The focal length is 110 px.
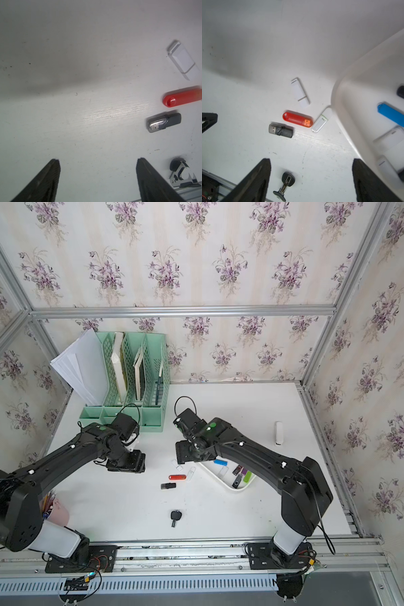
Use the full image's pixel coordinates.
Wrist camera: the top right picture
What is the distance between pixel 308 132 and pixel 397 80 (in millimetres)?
181

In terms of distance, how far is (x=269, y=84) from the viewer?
23.7 centimetres

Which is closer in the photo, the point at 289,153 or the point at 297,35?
the point at 297,35

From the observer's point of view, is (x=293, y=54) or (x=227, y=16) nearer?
(x=293, y=54)

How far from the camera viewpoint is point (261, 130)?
0.836 feet

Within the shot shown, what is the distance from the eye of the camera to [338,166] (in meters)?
0.22

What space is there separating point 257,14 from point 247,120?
0.20 metres

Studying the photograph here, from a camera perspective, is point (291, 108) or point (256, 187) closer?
point (256, 187)

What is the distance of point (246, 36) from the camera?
0.24m

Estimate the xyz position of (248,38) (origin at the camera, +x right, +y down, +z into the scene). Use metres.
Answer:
(-0.111, -0.119, 0.235)

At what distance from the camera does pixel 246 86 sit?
9.83 inches

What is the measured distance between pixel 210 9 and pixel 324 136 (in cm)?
34.4

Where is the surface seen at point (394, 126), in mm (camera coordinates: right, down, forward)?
(161, 41, 191)

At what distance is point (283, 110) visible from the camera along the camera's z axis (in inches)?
9.31

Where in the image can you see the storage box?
[346,105]

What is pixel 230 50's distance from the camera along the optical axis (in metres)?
0.25

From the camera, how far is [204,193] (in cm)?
30.8

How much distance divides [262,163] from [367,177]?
0.08 meters
